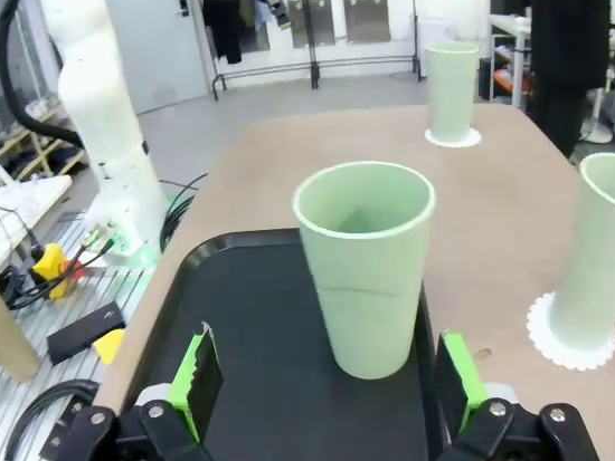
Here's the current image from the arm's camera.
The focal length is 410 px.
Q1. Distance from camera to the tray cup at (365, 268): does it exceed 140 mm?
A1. Yes

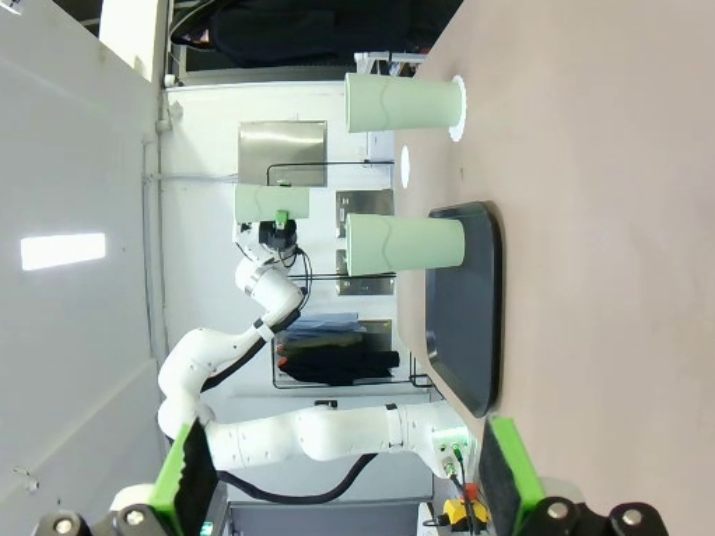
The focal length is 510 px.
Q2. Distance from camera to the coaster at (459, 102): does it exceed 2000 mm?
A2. No

